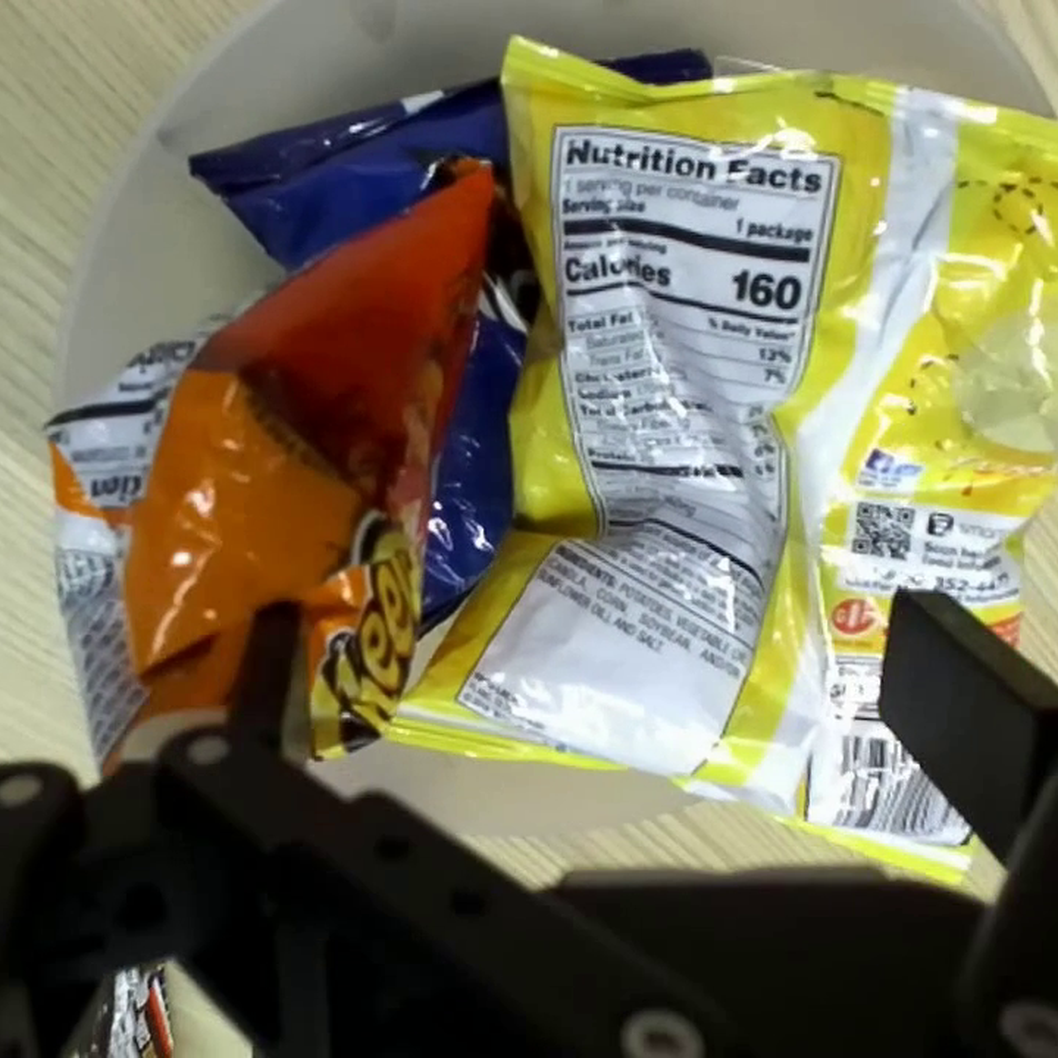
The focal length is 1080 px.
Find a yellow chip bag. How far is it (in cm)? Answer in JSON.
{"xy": [858, 262], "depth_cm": 18.9}
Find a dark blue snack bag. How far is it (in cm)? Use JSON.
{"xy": [322, 178], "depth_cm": 19.9}
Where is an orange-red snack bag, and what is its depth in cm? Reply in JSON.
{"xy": [225, 516], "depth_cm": 14.8}
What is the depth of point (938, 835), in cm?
22.6
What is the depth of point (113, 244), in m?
0.250
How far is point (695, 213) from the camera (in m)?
0.189
